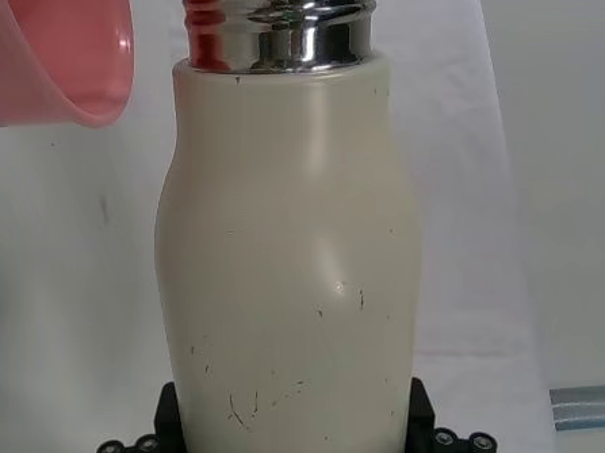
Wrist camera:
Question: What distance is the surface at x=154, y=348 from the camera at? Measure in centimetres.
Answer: Its depth is about 35.4 centimetres.

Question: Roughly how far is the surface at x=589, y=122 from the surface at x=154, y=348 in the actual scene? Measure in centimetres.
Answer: Close to 66.0 centimetres.

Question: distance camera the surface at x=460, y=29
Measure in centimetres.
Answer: The camera is 53.3 centimetres from the surface at x=460, y=29.

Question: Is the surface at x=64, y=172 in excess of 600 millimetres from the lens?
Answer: No

